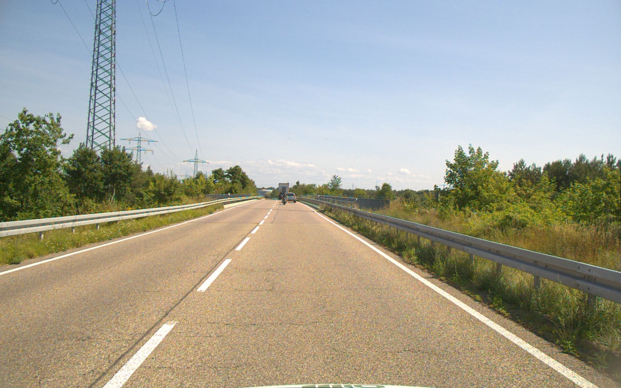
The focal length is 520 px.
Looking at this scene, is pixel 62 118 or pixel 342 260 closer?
pixel 342 260

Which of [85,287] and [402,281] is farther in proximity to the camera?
[402,281]

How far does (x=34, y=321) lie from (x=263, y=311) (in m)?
2.76

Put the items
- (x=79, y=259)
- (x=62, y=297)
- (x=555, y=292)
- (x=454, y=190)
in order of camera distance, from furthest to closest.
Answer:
(x=454, y=190)
(x=79, y=259)
(x=62, y=297)
(x=555, y=292)

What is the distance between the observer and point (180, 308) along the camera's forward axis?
7008mm

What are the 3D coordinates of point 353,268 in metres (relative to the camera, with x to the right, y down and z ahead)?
(0.79, 1.54, 10.88)

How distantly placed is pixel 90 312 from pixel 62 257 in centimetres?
605

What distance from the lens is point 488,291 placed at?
25.7 ft

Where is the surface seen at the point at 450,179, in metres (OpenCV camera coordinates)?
(8.14, -0.64, 31.43)

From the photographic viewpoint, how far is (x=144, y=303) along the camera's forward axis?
288 inches

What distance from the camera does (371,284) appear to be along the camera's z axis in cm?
893

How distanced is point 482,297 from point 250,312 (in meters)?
3.36

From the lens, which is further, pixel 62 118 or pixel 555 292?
pixel 62 118

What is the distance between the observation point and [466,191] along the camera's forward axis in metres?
27.8

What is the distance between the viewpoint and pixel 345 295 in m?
7.99

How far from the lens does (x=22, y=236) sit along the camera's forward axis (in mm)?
11975

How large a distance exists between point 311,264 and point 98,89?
2392 inches

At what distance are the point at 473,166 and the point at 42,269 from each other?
2513cm

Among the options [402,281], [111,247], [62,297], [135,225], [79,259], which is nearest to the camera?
[62,297]

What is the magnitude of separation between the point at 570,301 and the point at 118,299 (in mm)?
6089

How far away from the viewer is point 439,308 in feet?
23.2

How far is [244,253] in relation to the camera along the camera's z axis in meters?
13.6

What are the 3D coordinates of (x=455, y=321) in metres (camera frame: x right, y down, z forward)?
(1.72, 1.52, 6.40)
